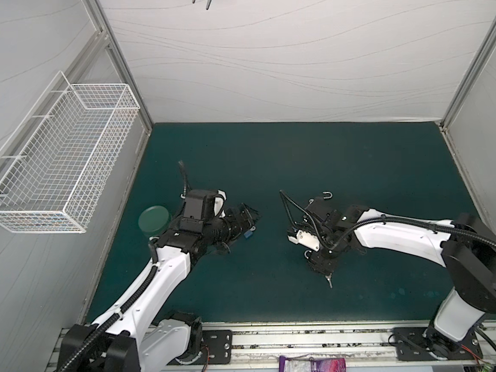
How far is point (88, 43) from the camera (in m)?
0.895
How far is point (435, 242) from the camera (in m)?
0.500
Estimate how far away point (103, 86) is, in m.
0.776
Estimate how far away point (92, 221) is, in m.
0.618
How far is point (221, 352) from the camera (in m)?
0.739
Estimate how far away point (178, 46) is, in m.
1.035
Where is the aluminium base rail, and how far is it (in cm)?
(261, 343), 76.5 cm
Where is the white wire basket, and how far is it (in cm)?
(52, 174), 69.6 cm
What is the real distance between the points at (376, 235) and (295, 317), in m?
0.372
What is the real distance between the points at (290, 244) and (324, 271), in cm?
10.8
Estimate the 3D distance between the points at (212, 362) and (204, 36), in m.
0.893
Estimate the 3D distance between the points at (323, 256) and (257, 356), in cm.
27.9
